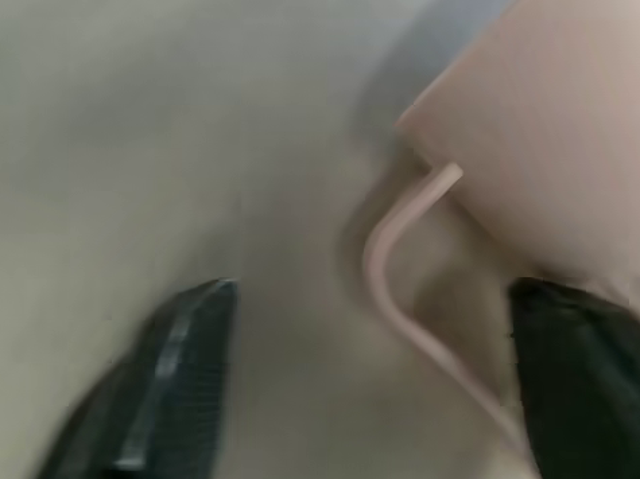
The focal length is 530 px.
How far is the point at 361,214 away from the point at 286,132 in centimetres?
2.4

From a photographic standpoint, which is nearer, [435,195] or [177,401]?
[177,401]

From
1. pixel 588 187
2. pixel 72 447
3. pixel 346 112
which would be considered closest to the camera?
pixel 72 447

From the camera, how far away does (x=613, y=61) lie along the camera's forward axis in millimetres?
78

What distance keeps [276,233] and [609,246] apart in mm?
60

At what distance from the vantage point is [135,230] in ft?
0.328

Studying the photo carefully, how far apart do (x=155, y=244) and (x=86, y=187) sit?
0.055ft

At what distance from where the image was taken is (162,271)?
0.099 meters

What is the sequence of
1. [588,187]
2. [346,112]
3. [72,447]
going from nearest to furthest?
[72,447]
[588,187]
[346,112]

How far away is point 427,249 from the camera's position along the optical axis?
11.2 cm

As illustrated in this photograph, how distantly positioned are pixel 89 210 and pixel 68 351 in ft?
0.087

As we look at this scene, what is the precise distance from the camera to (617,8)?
76 millimetres

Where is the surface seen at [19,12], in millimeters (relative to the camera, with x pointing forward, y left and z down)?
(108, 61, -46)

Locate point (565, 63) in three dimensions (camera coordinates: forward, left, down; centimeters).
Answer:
(8.0, -3.7, -2.6)

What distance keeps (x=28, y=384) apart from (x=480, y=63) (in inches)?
3.50

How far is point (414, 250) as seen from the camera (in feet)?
0.365

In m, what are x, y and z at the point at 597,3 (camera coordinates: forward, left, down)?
(0.077, -0.040, -0.034)

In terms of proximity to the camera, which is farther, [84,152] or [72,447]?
[84,152]

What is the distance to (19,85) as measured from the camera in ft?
0.338

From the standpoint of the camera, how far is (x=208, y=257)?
102 mm

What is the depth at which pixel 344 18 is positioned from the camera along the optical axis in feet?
0.439

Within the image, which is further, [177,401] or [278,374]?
[278,374]

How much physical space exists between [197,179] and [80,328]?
0.036 metres
